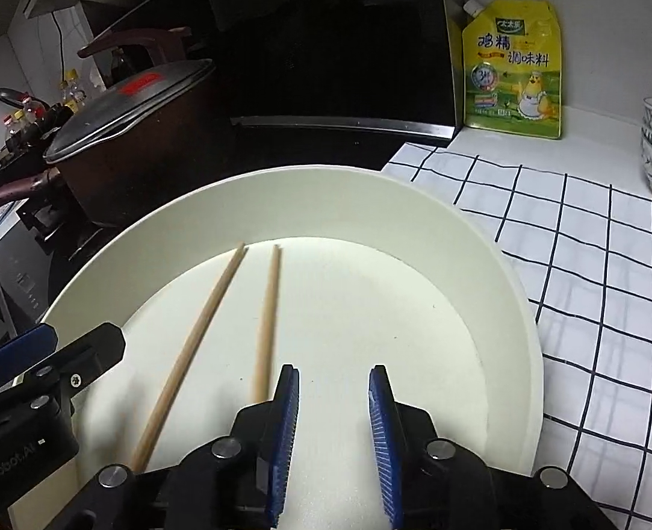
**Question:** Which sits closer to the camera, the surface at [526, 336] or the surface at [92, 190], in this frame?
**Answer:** The surface at [526, 336]

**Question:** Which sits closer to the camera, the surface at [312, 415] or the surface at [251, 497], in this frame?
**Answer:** The surface at [251, 497]

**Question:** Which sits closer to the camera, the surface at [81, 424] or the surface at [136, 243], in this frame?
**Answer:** The surface at [81, 424]

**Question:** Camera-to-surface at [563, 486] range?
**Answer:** About 2.3 in

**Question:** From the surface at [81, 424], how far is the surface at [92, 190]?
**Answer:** About 7.8 in

